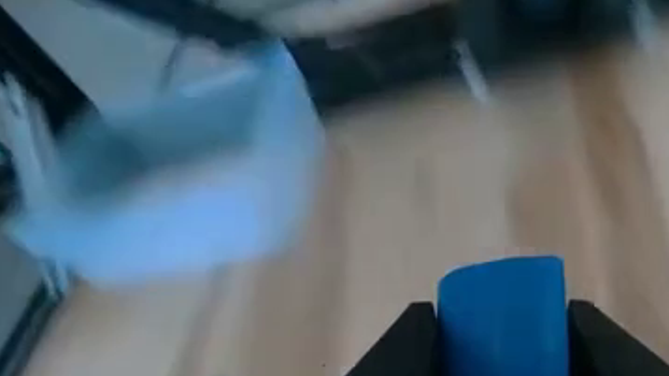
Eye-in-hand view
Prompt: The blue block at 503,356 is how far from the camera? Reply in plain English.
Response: I'd estimate 8.2 cm.

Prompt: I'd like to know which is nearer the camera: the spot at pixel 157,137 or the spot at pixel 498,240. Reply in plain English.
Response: Going with the spot at pixel 498,240.

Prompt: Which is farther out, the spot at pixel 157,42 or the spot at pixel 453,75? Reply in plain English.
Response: I think the spot at pixel 157,42.

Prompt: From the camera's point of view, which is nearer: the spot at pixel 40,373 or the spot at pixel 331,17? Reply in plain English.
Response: The closer one is the spot at pixel 40,373.

